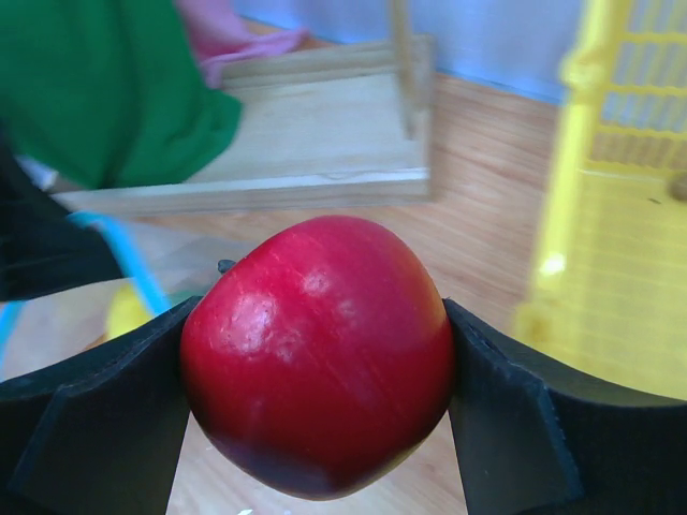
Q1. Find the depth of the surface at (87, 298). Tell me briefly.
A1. Relative to the camera, the surface at (87, 298) sits at a depth of 57.5cm.

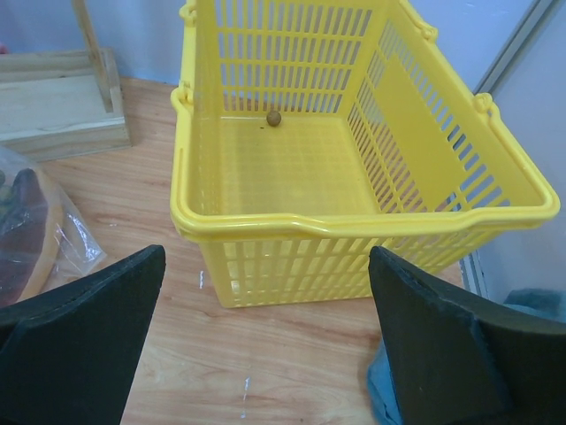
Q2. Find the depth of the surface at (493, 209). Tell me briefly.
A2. Relative to the camera, the surface at (493, 209) sits at a depth of 26.9cm.

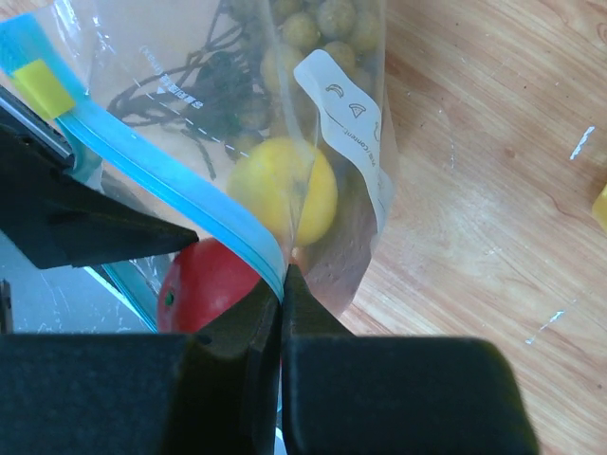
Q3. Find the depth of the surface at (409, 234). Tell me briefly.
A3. Relative to the camera, the surface at (409, 234) sits at a depth of 33.5cm.

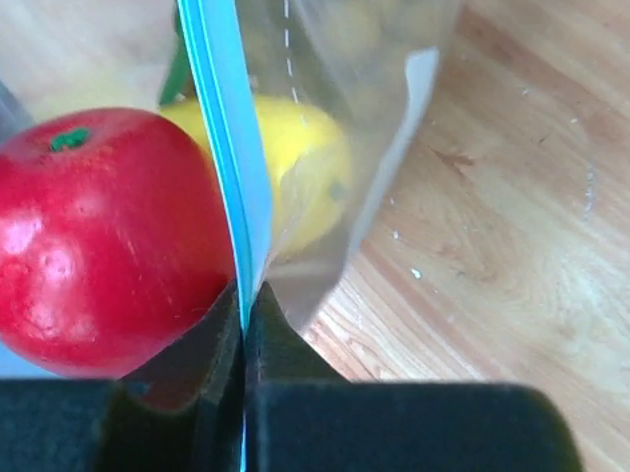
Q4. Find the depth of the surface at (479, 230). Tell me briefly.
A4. Relative to the camera, the surface at (479, 230) sits at a depth of 30.9cm.

